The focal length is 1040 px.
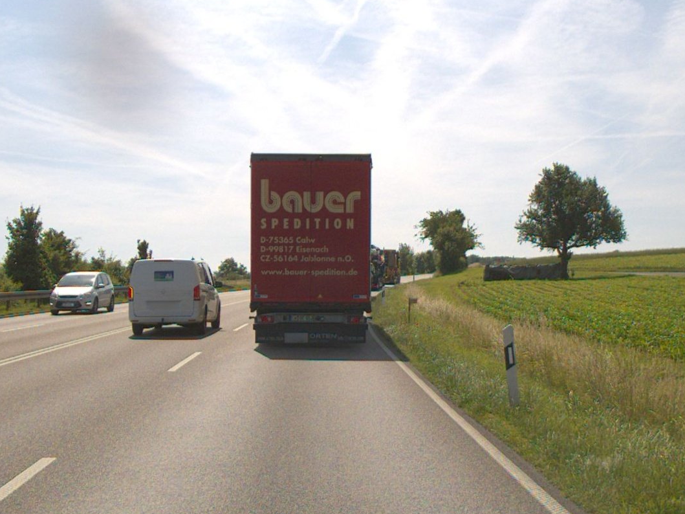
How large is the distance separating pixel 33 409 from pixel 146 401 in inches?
54.6

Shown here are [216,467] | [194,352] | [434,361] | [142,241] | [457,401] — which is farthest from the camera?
[142,241]

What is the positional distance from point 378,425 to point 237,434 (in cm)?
158

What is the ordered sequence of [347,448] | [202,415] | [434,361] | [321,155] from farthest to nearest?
[321,155] > [434,361] > [202,415] > [347,448]

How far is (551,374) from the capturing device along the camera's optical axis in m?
15.5

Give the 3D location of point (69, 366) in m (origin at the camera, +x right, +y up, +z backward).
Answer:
(-4.65, -1.77, -17.62)

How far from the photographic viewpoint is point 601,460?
26.9 feet

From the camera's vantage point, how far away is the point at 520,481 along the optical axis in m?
7.88

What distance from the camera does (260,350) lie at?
21.0 meters

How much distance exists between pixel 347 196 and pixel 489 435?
11877 millimetres

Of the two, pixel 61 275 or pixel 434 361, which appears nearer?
pixel 434 361

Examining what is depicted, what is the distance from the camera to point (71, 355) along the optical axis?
20.0 meters

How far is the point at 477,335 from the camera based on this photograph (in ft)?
81.7

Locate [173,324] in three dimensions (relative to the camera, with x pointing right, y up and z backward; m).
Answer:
(-3.99, -1.50, -24.60)

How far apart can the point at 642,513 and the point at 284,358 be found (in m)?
12.8

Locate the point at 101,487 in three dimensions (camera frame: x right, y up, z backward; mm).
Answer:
(-1749, -1595, -7502)

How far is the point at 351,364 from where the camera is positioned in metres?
18.3

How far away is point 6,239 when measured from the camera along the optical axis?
52240 mm

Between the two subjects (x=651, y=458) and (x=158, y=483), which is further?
(x=651, y=458)

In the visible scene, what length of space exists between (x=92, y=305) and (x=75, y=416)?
32024mm

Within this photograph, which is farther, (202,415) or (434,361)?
(434,361)

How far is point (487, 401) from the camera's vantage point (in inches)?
482

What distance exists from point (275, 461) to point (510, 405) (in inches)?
154
